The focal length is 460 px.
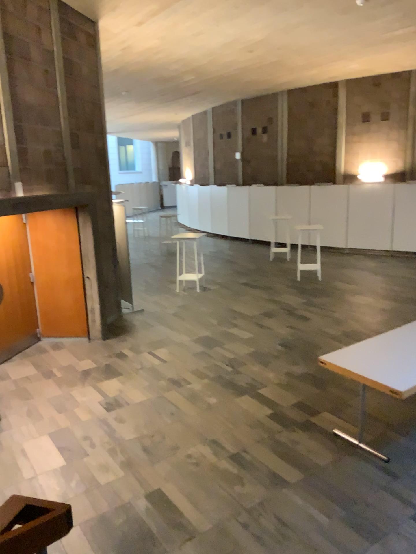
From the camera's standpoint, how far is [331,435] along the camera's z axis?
425cm

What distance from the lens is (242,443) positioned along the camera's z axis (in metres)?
4.18

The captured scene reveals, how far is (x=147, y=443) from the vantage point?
4.24 meters

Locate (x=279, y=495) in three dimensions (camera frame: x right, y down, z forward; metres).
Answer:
(0.55, 1.72, 3.51)

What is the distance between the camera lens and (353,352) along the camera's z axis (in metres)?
4.32

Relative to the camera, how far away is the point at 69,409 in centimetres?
488

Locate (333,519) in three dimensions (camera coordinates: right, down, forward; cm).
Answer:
(90, 176, 325)

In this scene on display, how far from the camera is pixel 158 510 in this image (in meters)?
3.39

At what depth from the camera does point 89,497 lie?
3.56 metres

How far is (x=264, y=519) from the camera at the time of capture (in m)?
3.27

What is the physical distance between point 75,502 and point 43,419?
4.54ft

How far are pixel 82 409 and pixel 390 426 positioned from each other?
10.2 feet

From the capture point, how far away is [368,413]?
15.0 ft

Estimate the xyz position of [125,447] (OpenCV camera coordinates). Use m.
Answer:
(-0.74, 1.62, 4.18)
